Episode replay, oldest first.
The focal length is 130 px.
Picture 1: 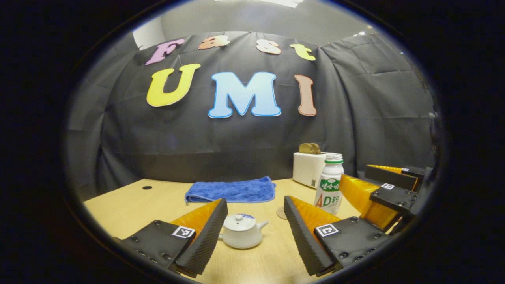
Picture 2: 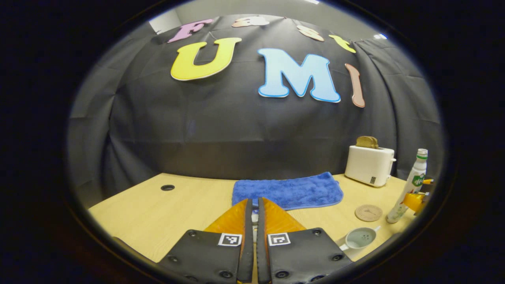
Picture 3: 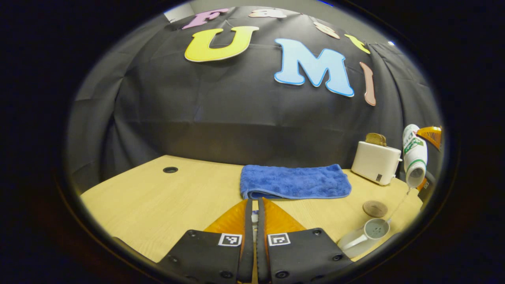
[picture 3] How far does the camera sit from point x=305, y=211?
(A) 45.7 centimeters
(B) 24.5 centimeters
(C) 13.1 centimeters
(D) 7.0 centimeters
(B)
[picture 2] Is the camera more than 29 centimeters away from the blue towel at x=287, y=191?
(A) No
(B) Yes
(B)
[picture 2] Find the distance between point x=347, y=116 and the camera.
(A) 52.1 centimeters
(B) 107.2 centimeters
(A)
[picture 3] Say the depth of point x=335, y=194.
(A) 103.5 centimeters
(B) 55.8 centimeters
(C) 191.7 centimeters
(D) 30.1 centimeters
(D)
